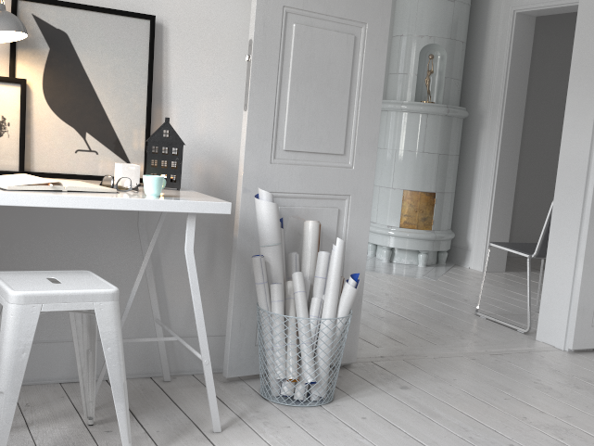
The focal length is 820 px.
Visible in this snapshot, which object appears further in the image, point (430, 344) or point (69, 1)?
point (430, 344)

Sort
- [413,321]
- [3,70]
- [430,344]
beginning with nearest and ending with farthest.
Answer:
1. [3,70]
2. [430,344]
3. [413,321]

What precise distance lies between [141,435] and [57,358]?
0.63 metres

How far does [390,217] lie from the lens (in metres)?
6.77

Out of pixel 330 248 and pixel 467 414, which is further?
pixel 330 248

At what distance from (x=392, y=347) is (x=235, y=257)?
1216mm

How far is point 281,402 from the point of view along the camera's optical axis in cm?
309

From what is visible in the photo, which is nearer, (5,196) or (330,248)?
(5,196)

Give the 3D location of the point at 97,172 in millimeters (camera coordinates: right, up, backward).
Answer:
(-718, 183, -3019)

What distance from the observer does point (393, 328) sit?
4479 mm

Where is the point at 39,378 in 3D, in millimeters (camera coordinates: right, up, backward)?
(-961, -583, -3115)

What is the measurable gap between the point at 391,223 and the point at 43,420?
439 cm

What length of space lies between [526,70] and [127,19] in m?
4.48

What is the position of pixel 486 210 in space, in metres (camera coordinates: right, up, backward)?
(1.58, 0.10, -6.79)

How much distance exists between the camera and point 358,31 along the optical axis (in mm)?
3414

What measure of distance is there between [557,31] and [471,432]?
5.86 meters

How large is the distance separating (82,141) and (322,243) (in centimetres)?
106

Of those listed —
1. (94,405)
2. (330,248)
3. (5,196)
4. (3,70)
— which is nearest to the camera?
(5,196)

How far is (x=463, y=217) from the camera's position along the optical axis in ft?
23.2

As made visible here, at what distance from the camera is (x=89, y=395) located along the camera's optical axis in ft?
8.91

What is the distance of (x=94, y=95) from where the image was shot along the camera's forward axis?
300 centimetres

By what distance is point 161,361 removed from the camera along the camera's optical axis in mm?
3231

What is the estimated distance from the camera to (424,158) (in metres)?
6.65
